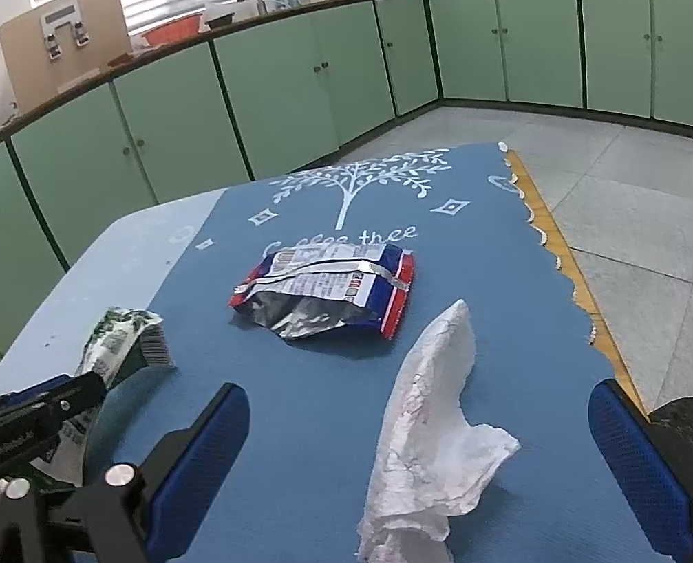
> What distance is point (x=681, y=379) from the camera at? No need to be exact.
around 62 centimeters
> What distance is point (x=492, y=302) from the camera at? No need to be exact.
around 24 centimeters
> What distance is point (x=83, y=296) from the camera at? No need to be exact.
around 41 centimeters
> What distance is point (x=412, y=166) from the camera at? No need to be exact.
around 43 centimeters
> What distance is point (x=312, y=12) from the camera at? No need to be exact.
around 167 centimeters
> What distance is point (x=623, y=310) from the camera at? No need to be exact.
around 82 centimeters
